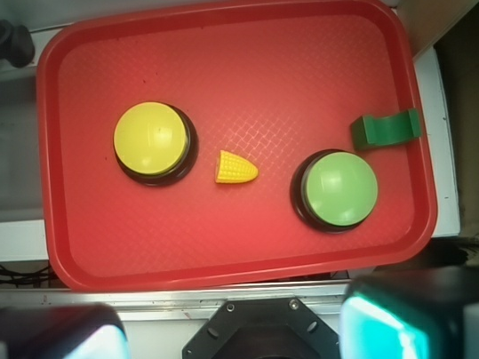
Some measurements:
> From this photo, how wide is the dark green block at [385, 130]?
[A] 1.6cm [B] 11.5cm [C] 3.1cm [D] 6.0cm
[C] 3.1cm
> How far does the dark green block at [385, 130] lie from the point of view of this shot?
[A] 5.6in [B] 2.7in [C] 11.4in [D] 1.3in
[C] 11.4in
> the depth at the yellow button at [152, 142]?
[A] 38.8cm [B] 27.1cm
[B] 27.1cm
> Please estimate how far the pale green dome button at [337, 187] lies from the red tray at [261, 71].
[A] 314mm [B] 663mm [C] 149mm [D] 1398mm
[C] 149mm
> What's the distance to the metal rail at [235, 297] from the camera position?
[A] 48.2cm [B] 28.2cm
[B] 28.2cm
